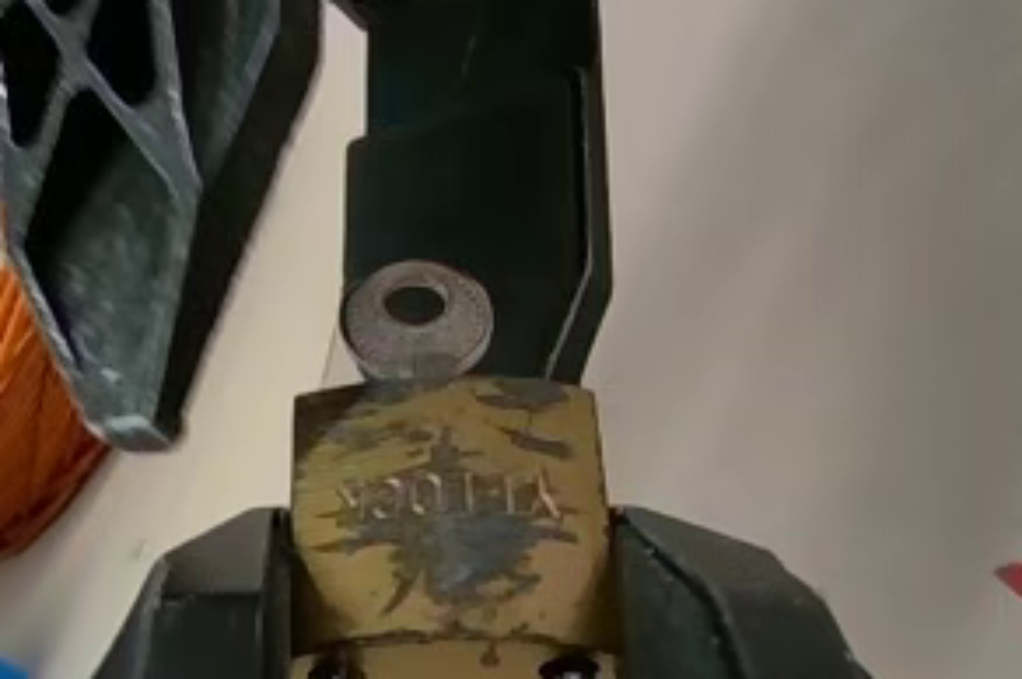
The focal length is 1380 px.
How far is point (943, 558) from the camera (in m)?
0.18
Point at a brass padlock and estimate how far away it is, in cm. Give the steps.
Location: (449, 502)
Endpoints: (296, 548), (607, 537)
Size in the image = sqrt((607 - 296)**2 + (548 - 537)**2) = 311 px
Physical size ~ 2.2 cm
Distance from the camera = focal length * physical size / size in the image = 1380 * 2.2 / 311 = 9.8 cm
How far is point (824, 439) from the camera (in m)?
0.21
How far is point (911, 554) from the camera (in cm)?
18.9
